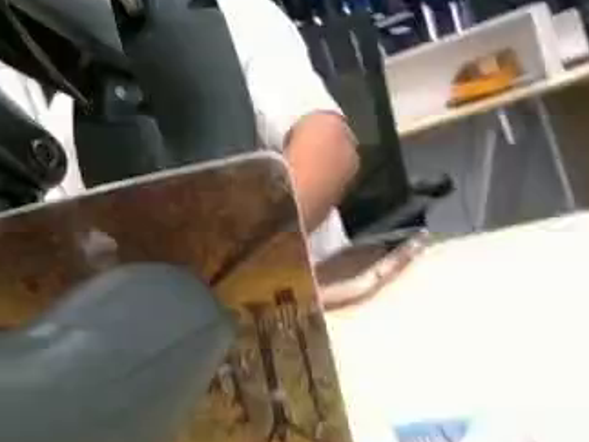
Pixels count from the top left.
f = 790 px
Query: Tell me how far it is between pixel [365, 201] and pixel [445, 428]. Use centimeters. Tell me briefly.
Result: Looks like 105.0 centimetres.
Query: Relative to the camera, is pixel [365, 201] nearer than pixel [493, 419]?
Result: Nope.
Query: How far is pixel [345, 302] from where the picture was taken in centimeters? Tell me briefly.
Result: Approximately 49.5 centimetres.
Query: Tell me the distance from the viewpoint to pixel [312, 329]. Use centimeters. Tell me briefly.
Result: Somewhere near 13.1 centimetres.
Query: What's the camera's distance to pixel [445, 428] in centimeters? Tell me briefly.
Result: Somewhere near 18.0 centimetres.
Query: distance pixel [345, 302] and pixel [312, 329]
Use centimeters. Tell me briefly.
Result: I get 36.6 centimetres.
